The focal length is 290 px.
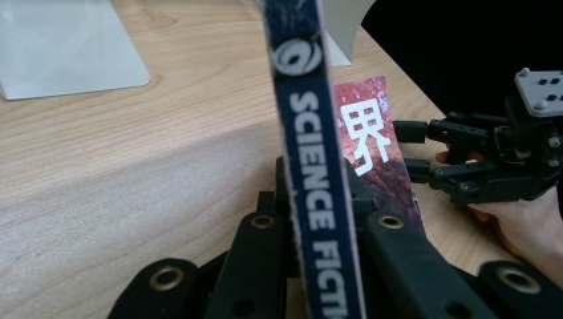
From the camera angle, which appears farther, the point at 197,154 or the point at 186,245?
the point at 197,154

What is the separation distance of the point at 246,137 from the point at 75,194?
0.118 m

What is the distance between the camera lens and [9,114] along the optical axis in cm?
16.2

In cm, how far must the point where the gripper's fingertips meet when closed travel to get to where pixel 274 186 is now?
10.4

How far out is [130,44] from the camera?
0.226 meters

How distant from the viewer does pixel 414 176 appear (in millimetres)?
254

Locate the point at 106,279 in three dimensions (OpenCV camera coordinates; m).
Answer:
(-0.087, 0.059, 0.142)

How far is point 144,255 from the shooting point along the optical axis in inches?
6.08

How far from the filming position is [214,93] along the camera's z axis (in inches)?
9.39

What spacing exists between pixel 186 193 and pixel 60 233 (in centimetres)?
6.6

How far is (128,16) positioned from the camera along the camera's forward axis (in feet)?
0.793

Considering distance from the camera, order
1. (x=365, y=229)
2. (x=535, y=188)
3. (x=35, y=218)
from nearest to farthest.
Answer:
(x=365, y=229), (x=35, y=218), (x=535, y=188)

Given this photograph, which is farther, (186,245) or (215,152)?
(215,152)

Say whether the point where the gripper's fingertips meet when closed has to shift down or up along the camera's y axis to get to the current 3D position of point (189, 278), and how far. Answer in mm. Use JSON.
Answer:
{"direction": "down", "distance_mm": 17}

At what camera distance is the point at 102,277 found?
0.142 metres

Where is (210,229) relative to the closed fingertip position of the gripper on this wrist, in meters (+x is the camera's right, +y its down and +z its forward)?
(-0.054, 0.035, 0.065)

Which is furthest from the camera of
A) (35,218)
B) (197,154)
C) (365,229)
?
(197,154)

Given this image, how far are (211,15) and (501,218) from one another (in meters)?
0.341

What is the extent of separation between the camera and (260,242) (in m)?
0.067

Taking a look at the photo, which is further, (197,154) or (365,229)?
(197,154)

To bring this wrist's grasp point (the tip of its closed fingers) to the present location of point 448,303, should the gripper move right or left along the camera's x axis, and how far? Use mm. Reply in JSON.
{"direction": "right", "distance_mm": 19}

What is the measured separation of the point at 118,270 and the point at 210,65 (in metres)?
0.178

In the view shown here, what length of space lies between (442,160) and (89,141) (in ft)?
1.026

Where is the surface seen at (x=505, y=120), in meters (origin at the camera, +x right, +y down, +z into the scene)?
(0.209, -0.037, 0.267)

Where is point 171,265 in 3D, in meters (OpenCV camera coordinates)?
(-0.024, 0.023, 0.062)

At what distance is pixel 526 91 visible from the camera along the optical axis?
220 millimetres

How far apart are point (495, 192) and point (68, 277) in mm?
290
